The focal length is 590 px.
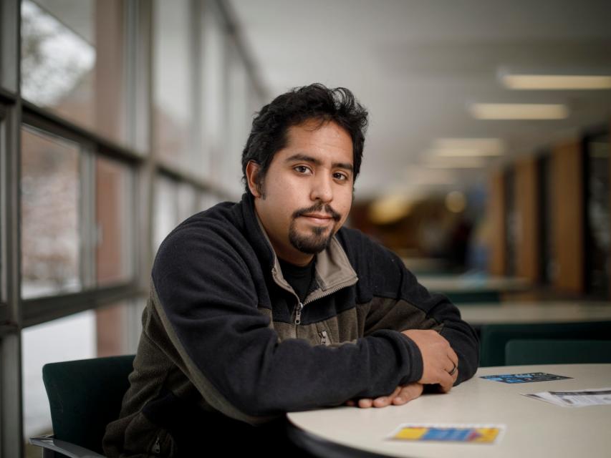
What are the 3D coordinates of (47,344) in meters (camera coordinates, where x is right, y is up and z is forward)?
(-1.22, -0.55, 2.78)

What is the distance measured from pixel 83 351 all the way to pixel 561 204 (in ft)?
36.1

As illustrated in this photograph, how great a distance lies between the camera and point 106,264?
149 inches

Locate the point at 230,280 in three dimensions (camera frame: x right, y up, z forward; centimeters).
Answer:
(-17, -12, 134)

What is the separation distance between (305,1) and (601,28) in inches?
119

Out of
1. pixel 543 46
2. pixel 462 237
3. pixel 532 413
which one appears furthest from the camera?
pixel 462 237

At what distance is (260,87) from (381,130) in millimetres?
3434

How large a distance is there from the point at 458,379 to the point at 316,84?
91 centimetres

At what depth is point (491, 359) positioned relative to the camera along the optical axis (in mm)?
2358

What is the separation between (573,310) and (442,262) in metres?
15.6

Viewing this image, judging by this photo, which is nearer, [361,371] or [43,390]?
[361,371]

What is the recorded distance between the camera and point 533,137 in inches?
471

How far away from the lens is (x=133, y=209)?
13.4 feet

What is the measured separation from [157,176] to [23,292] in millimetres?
2051

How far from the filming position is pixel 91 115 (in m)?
3.43

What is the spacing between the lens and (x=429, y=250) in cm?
2797

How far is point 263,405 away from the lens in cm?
117

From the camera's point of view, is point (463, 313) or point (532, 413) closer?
point (532, 413)

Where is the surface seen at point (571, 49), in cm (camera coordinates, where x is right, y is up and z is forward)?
(290, 196, 640)

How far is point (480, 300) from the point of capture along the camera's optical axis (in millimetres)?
4144

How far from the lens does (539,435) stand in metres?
1.09

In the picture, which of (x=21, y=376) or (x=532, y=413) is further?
(x=21, y=376)

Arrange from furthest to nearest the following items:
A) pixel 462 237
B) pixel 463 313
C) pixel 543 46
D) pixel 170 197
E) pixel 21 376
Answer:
pixel 462 237 → pixel 543 46 → pixel 170 197 → pixel 463 313 → pixel 21 376
